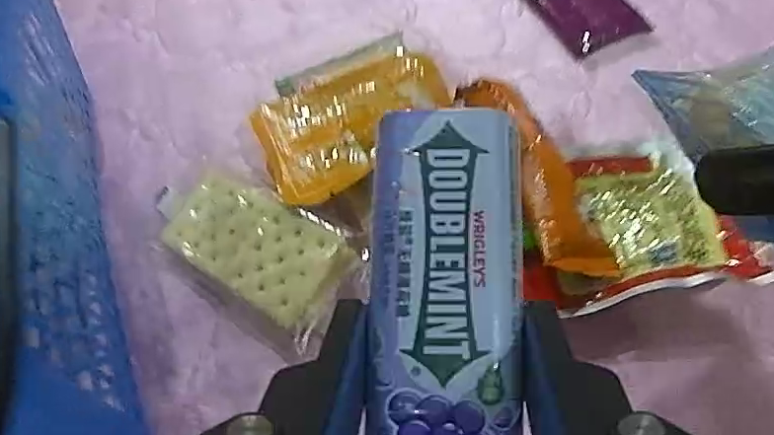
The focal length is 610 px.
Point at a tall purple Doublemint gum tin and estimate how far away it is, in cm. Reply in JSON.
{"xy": [444, 301], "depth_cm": 10.6}
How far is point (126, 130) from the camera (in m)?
0.269
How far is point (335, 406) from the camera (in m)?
0.085
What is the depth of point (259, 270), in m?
0.214
